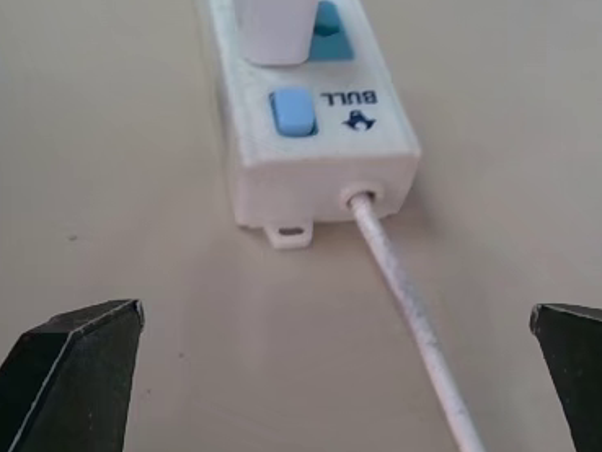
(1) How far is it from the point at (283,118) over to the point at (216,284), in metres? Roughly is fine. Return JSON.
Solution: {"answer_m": 0.06}
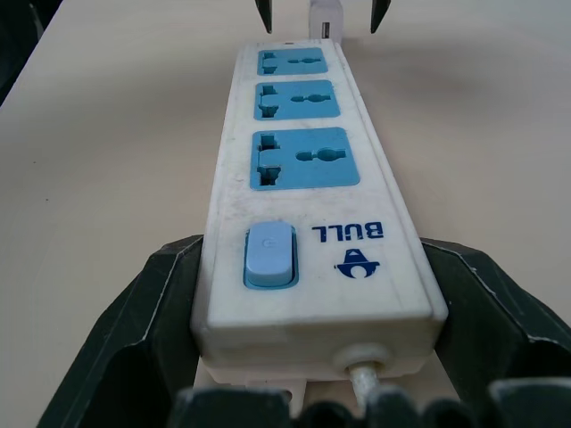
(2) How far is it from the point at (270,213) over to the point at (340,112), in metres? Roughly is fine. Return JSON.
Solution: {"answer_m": 0.06}
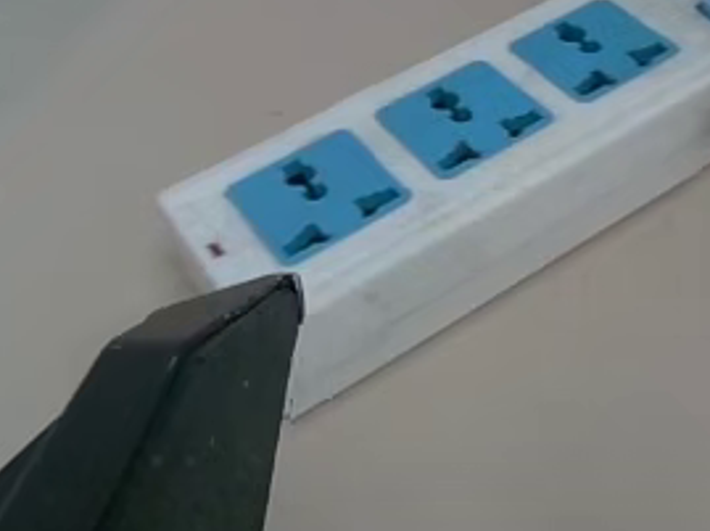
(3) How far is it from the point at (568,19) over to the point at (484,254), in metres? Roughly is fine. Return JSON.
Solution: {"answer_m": 0.08}
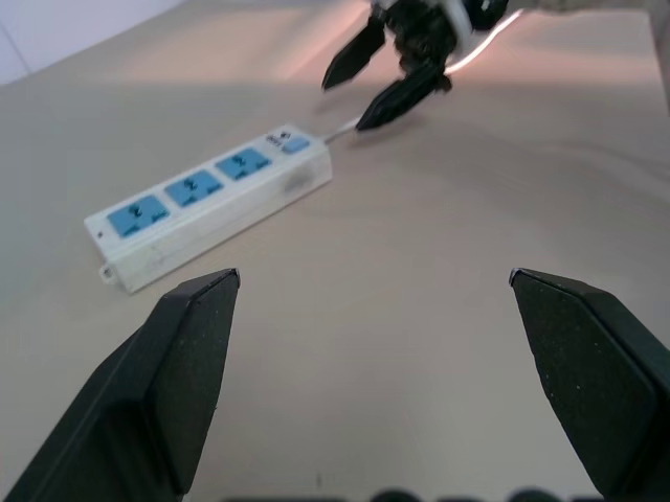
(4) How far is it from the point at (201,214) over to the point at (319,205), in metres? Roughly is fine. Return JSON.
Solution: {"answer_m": 0.09}
